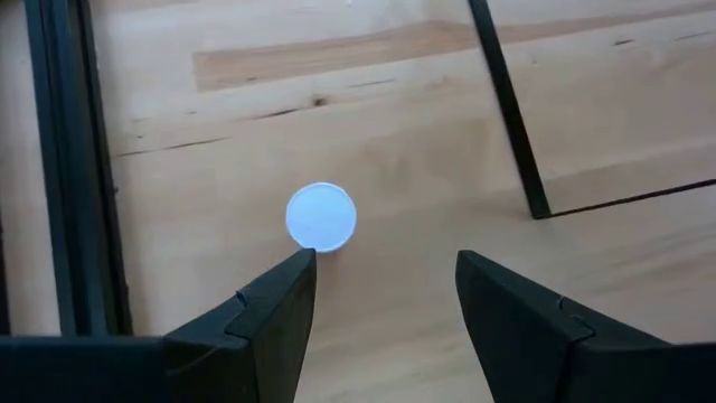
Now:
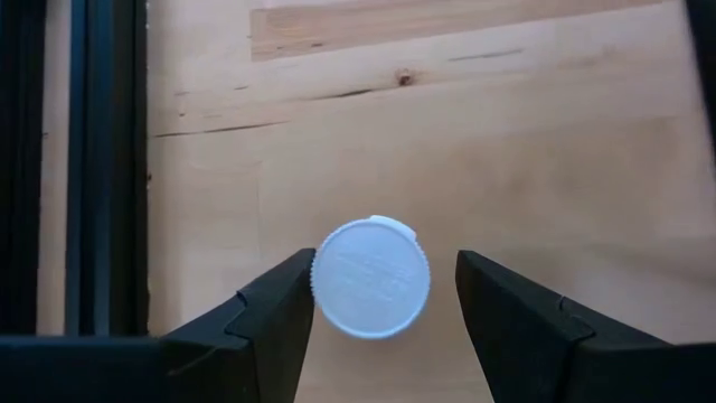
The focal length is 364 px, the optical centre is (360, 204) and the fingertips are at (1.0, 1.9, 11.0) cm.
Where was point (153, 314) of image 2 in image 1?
[134, 303]
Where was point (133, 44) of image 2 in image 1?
[90, 81]
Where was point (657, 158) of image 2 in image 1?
[479, 144]
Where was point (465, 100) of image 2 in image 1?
[362, 114]
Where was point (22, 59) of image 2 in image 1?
out of view
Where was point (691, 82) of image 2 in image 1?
[492, 95]
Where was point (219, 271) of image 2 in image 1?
[191, 261]
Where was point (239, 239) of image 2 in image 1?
[205, 232]
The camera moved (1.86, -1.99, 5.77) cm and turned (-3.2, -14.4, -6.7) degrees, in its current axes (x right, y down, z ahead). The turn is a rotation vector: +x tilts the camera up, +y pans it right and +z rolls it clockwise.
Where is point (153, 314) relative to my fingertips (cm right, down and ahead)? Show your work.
Match in image 1: (134, 303)
Lens distortion: small
Without the rotation = (134, 303) rotated by (3.2, 14.4, 6.7) degrees = (240, 253)
Disparity in x = 240 - 153 = 87 px
Pixels from centre = 240 - 360 = -120 px
Depth = (focal length * move right - pixels from centre * move ahead) / disparity = (364 * 1.86 - (-120) * 5.77) / 87 = (677.04 - (-692.4)) / 87 = 1369.44 / 87 = 15.7 cm
Right of the camera = (x - centre x) * depth / focal length = (153 - 360) * 15.7 / 364 = -8.9 cm
Down from the camera = (y - centre y) * depth / focal length = (314 - 204) * 15.7 / 364 = 4.7 cm
Offset = (right, down, depth) - fingertips = (-8.9, 4.7, 15.7) - (1.0, 1.9, 11.0) = (-9.9, 2.8, 4.7) cm
Between the fingers? no
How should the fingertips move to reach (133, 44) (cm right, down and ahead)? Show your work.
Match in image 1: (90, 81)
Lens distortion: small
Without the rotation = (90, 81) rotated by (3.2, 14.4, 6.7) degrees = (222, 53)
Disparity in x = 222 - 133 = 89 px
Pixels from centre = 222 - 360 = -138 px
Depth = (focal length * move right - pixels from centre * move ahead) / disparity = (364 * 1.86 - (-138) * 5.77) / 89 = (677.04 - (-796.26)) / 89 = 1473.3 / 89 = 16.6 cm
Right of the camera: about -10.5 cm
Down from the camera: about -7.4 cm
Offset = (right, down, depth) - fingertips = (-10.5, -7.4, 16.6) - (1.0, 1.9, 11.0) = (-11.5, -9.3, 5.6) cm
Between the fingers? no
